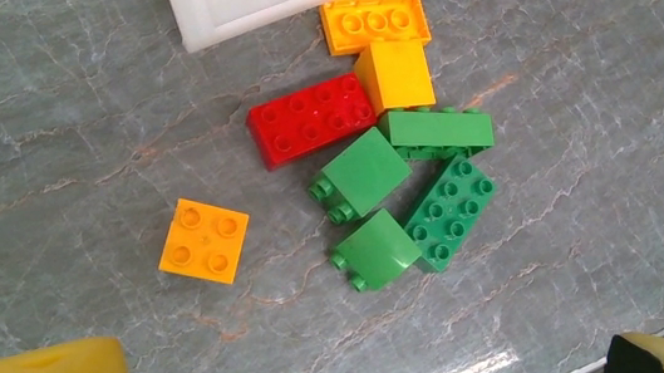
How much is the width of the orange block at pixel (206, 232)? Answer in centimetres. 3.1 cm
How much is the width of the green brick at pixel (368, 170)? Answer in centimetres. 3.1 cm
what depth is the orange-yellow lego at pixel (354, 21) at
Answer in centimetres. 29.4 cm
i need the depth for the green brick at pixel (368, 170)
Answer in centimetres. 25.2 cm
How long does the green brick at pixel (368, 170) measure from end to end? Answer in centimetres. 4.7 cm
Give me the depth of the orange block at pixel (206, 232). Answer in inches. 8.5 in
